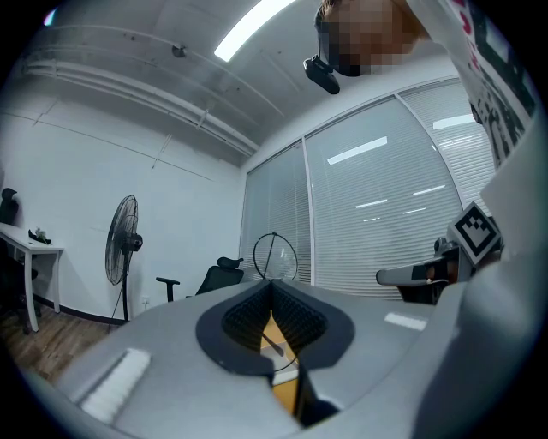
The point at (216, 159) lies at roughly 2035 mm from the camera.
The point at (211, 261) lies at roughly 1591 mm from the camera.
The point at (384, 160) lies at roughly 749 mm from the camera.
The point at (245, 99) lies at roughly 1811 mm from the camera.
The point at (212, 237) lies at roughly 1690 mm from the camera.
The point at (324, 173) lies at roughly 1110 mm from the camera.
